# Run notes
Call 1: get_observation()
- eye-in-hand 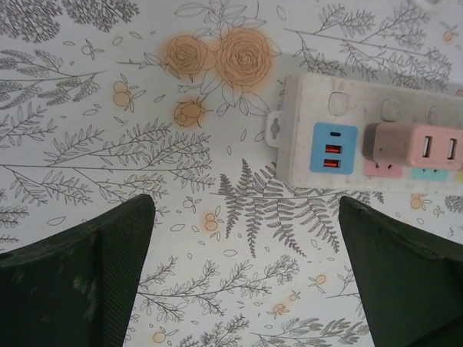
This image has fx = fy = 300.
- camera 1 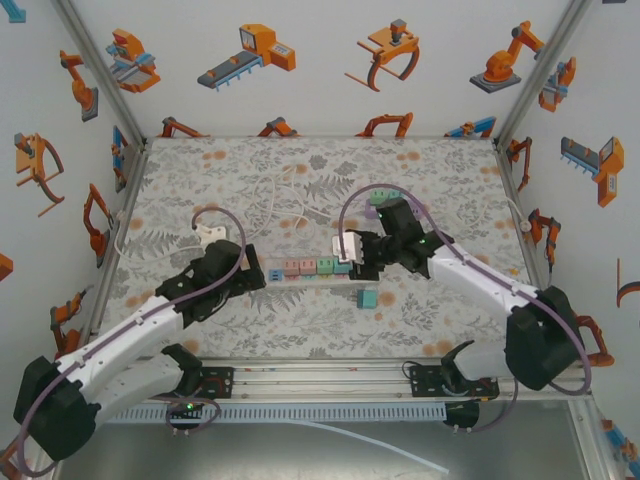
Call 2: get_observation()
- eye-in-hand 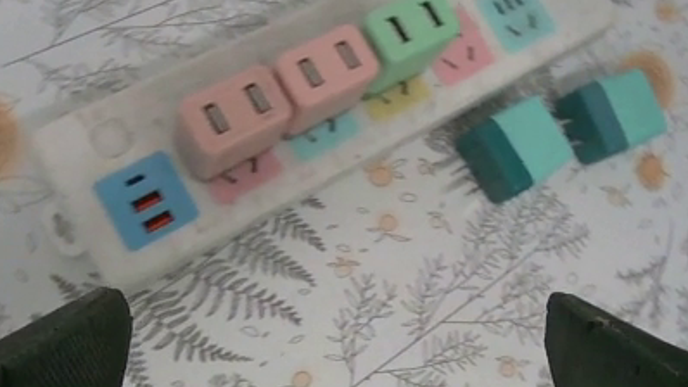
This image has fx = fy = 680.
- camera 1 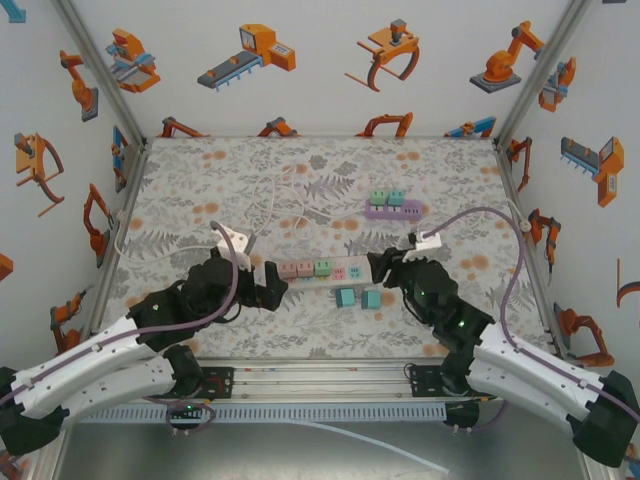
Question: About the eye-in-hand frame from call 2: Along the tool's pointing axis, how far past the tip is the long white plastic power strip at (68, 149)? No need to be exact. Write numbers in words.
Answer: twelve centimetres

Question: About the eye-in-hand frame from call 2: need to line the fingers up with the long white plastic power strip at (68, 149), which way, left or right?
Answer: left

